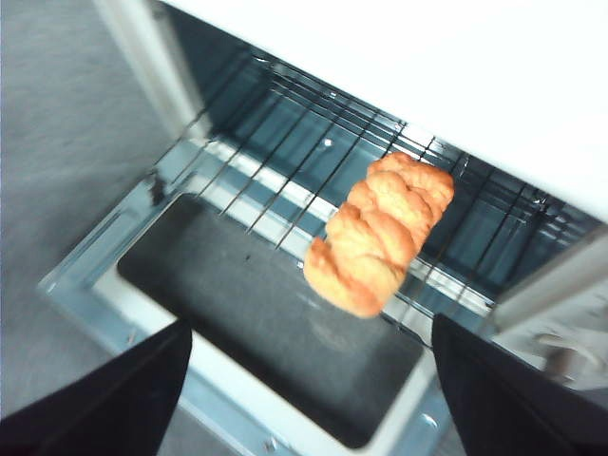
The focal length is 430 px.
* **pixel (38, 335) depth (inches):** 13.4
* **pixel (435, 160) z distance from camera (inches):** 13.9
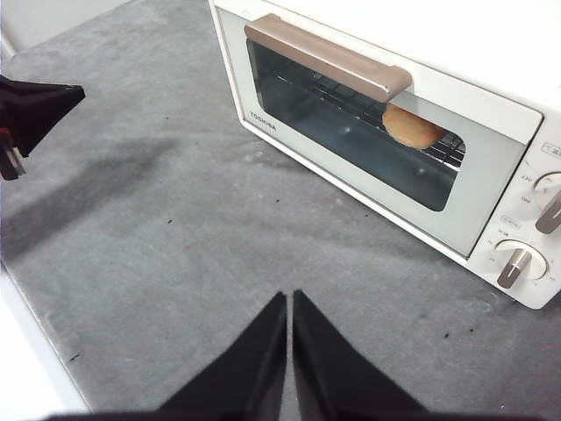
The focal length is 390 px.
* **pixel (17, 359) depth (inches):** 14.5
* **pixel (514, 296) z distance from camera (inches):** 12.6
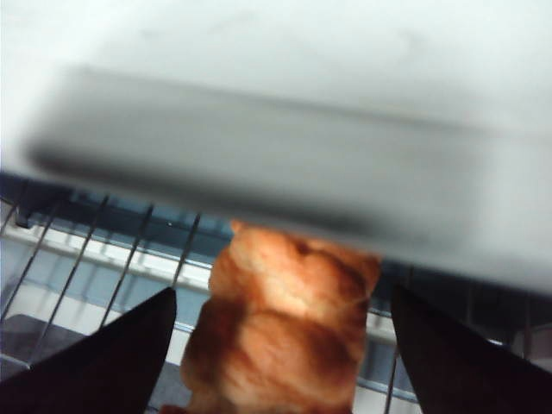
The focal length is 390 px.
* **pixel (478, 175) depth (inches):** 3.0
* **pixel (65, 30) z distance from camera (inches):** 3.0
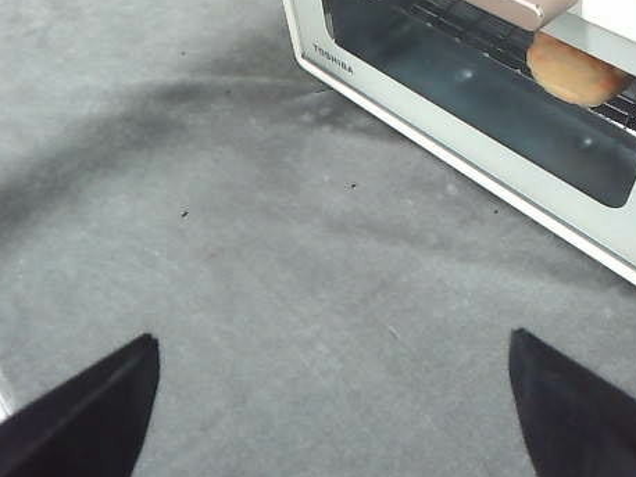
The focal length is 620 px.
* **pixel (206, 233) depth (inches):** 17.4
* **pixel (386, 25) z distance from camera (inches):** 18.4
